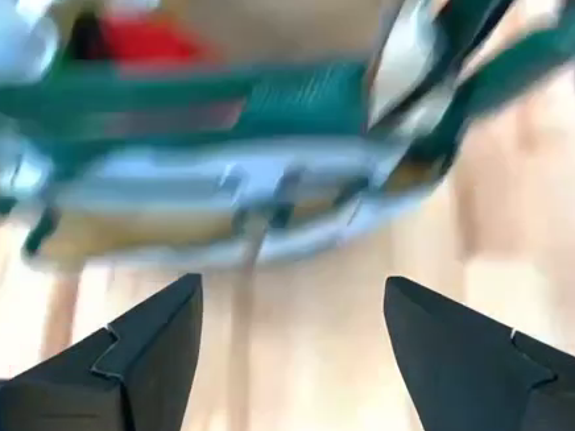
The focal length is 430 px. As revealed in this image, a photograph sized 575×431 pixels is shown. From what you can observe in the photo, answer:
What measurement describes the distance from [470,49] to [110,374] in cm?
12.1

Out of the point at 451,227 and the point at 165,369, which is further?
the point at 451,227

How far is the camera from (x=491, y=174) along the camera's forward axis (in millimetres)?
281

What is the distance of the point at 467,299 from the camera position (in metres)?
0.252

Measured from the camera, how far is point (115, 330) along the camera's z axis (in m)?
0.073

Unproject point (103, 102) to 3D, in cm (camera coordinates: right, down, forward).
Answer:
(-4.9, -3.0, 11.1)

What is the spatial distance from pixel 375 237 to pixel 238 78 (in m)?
0.173

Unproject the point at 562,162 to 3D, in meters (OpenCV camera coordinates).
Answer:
(0.176, -0.034, 0.287)

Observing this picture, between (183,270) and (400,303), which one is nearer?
(400,303)

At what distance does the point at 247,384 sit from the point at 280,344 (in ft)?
0.091

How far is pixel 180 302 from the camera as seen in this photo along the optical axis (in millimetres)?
86

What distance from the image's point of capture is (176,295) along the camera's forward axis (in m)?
0.090

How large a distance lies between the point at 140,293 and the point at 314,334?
0.334 feet

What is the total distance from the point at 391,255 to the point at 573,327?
0.354 feet

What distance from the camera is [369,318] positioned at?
0.806 feet

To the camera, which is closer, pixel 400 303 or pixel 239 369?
pixel 400 303

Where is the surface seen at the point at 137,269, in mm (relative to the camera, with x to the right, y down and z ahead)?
(-88, 32, 243)

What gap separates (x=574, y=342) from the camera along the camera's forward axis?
0.248 metres

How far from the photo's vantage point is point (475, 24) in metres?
0.119

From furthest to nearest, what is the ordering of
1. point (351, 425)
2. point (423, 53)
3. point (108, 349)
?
point (351, 425)
point (423, 53)
point (108, 349)

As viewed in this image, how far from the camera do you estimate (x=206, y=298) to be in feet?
0.798

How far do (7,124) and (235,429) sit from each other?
0.181m

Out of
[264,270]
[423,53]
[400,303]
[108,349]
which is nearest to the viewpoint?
[108,349]
